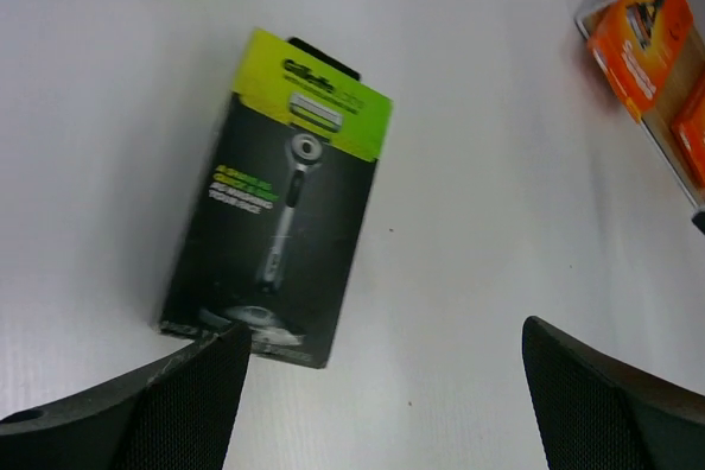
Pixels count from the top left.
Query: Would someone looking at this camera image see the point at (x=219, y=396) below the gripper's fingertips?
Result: Yes.
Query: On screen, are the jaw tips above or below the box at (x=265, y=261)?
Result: In the image, the jaw tips are below the box at (x=265, y=261).
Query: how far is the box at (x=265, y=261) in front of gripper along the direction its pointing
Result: That'd be 0.089 meters.
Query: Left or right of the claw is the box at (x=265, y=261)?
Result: From what I can see, left.
